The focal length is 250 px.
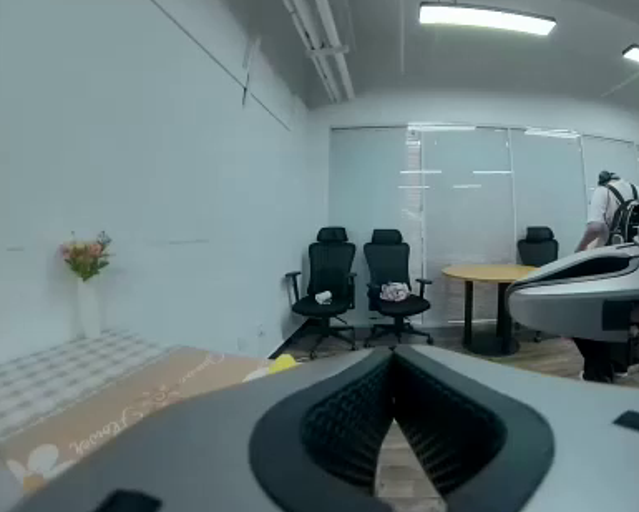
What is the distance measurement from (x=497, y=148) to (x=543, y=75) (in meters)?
1.492

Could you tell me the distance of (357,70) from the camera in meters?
2.735

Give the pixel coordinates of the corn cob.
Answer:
(281, 366)

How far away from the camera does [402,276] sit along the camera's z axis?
261.9 centimetres

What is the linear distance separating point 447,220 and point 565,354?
1.920 metres

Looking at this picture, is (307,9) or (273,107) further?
(273,107)

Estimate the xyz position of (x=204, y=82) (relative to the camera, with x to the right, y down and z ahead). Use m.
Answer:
(-0.730, -0.982, 1.271)

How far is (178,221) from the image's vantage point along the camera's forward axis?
128.0cm

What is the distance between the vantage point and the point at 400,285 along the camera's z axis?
8.200 ft

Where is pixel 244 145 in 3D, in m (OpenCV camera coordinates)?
(-0.582, -0.800, 1.778)

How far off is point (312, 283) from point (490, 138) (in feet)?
9.195

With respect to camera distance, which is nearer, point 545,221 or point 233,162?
point 233,162

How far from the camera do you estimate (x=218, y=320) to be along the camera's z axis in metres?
1.619

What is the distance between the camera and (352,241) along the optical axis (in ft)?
9.812

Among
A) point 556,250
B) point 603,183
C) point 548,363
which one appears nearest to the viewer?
point 603,183

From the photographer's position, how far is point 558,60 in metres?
1.849

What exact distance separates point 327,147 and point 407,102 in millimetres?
1168

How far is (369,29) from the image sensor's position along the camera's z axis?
2335 millimetres
